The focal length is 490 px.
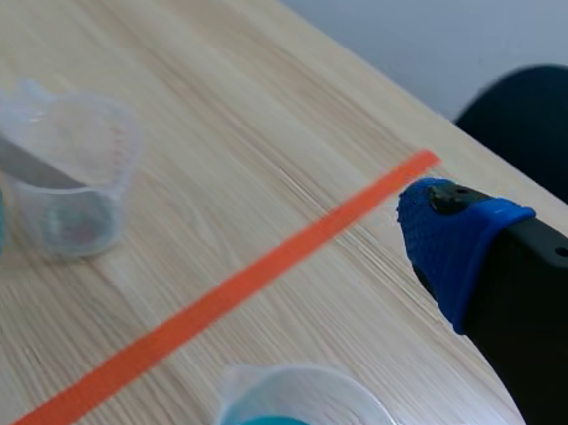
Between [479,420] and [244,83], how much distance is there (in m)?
0.364

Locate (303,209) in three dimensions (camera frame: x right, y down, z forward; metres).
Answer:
(0.016, -0.003, 0.414)

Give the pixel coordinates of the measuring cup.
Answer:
[76, 177]

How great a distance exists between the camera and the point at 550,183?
0.524m

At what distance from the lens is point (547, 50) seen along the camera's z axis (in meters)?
1.088

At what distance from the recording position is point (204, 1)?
59.2 cm

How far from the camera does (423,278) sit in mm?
103

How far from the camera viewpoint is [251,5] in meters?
0.608

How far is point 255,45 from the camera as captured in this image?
0.555 metres

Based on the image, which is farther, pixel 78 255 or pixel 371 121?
pixel 371 121

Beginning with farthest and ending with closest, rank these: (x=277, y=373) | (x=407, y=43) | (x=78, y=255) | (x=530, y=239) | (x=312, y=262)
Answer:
(x=407, y=43), (x=312, y=262), (x=78, y=255), (x=277, y=373), (x=530, y=239)

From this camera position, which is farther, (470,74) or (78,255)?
(470,74)

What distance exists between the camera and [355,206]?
429mm

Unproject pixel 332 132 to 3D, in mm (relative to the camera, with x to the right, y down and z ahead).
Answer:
(47, -80, 486)

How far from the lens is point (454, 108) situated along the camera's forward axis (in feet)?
3.911

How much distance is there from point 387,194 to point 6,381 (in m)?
0.329

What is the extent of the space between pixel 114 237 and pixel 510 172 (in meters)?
0.394

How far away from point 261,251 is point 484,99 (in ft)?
1.103
